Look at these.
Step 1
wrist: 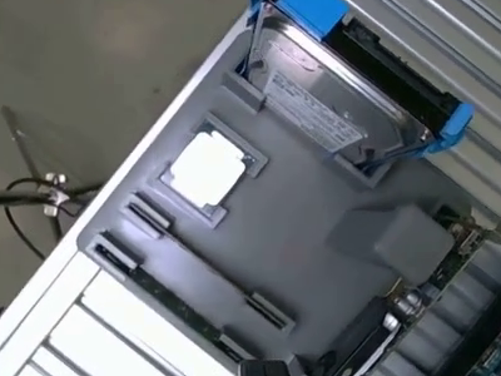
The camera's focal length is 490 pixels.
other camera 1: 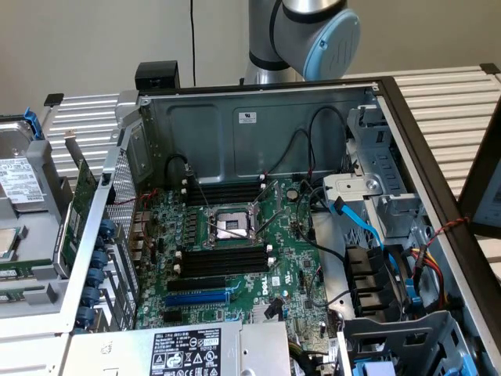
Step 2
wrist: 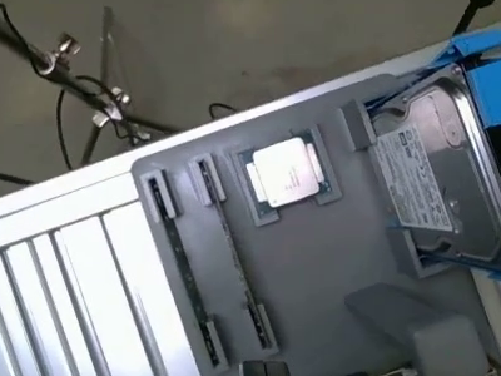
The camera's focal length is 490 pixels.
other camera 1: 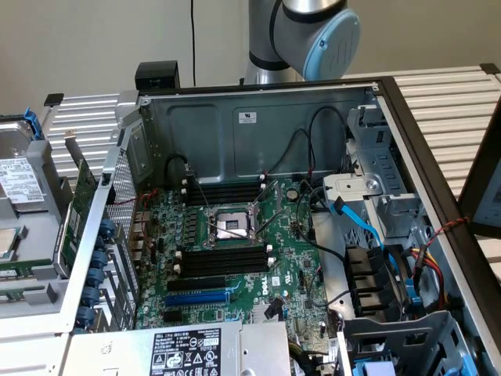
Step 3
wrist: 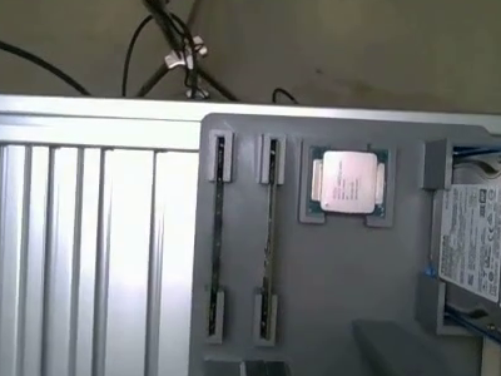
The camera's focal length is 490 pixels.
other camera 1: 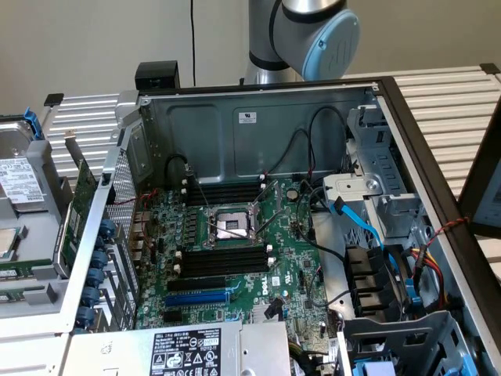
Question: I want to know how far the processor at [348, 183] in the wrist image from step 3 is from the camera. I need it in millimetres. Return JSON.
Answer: {"result_mm": 344}

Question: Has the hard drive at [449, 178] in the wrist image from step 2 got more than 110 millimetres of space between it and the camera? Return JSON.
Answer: {"result": true}

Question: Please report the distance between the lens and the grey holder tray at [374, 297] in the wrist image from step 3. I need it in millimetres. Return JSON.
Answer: {"result_mm": 358}

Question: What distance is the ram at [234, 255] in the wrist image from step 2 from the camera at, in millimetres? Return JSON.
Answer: {"result_mm": 349}

